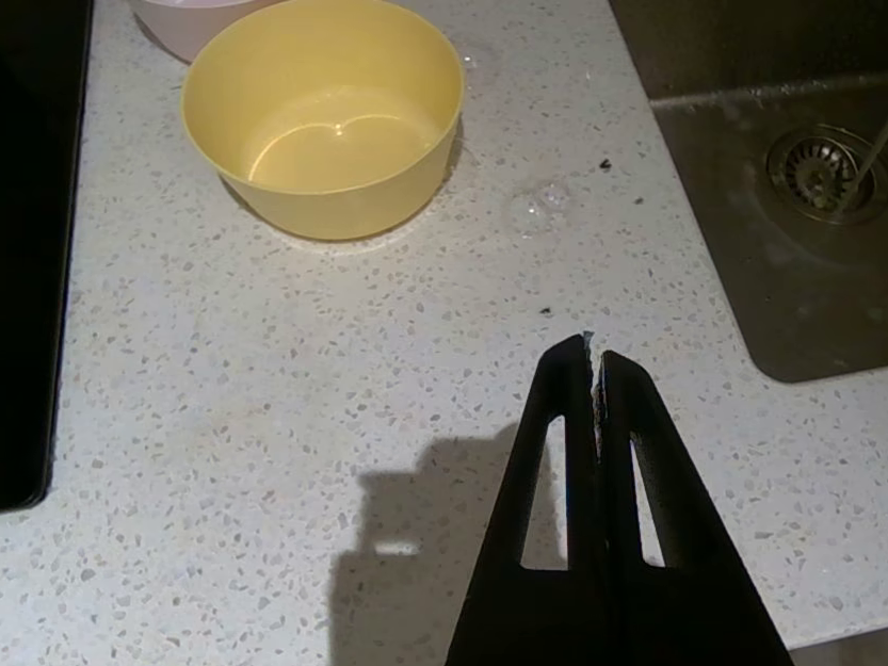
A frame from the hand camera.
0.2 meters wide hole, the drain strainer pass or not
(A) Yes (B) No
A

